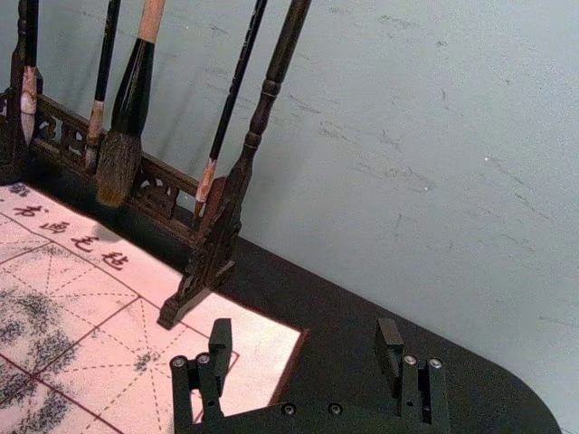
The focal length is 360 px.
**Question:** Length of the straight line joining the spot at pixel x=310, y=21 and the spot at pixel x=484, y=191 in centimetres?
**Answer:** about 24.7 centimeters

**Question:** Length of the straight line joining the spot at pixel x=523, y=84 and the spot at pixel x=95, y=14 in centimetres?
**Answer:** about 47.3 centimeters

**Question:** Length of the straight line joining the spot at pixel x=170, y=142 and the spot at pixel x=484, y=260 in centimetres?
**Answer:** about 38.8 centimeters

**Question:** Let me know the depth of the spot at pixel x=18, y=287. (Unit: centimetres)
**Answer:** about 27.1 centimeters

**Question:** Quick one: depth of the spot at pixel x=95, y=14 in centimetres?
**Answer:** about 42.3 centimeters

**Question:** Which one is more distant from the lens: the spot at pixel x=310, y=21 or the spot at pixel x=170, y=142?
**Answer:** the spot at pixel x=170, y=142

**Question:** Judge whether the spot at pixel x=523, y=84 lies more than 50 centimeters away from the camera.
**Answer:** no

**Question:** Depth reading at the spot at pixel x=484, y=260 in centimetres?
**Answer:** about 38.0 centimeters

